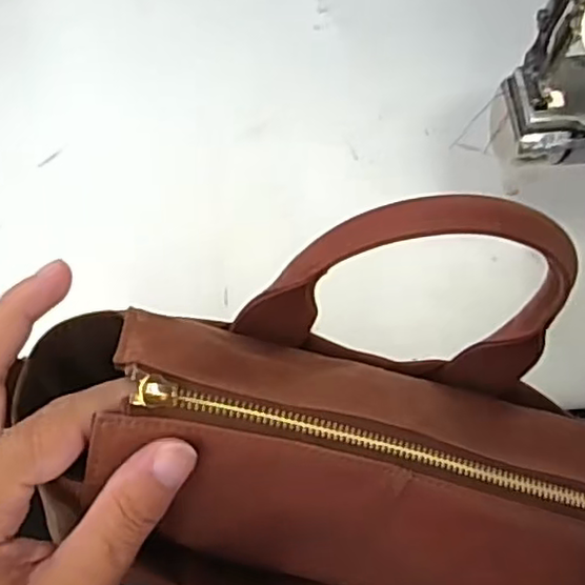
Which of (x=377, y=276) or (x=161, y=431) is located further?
(x=377, y=276)

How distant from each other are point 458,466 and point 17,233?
334 millimetres

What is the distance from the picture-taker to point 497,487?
0.857 feet

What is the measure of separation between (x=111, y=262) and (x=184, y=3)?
0.224m

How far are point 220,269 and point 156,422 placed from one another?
0.753 feet

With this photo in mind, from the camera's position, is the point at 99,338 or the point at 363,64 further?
the point at 363,64

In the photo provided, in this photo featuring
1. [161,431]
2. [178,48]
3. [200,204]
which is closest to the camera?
[161,431]

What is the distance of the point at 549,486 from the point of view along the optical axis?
0.872 ft

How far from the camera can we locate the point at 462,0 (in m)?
0.537

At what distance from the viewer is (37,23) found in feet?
1.714

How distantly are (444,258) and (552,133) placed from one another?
0.446ft

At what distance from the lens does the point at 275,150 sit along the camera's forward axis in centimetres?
49.9

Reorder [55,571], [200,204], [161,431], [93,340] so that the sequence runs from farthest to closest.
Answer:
[200,204] → [93,340] → [161,431] → [55,571]

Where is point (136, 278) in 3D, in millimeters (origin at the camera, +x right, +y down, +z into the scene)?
(-100, -8, 440)

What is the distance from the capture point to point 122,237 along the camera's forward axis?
1.504ft

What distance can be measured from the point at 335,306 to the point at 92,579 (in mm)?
298

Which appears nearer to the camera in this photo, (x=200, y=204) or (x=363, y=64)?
(x=200, y=204)

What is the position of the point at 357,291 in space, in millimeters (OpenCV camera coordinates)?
(45, 1, 488)

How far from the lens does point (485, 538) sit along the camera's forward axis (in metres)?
0.270

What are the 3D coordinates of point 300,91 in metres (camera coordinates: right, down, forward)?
(0.005, -0.145, 0.519)

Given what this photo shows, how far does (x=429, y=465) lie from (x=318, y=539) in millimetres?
60

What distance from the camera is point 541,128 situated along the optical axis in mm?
353

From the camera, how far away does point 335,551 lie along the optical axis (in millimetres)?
280
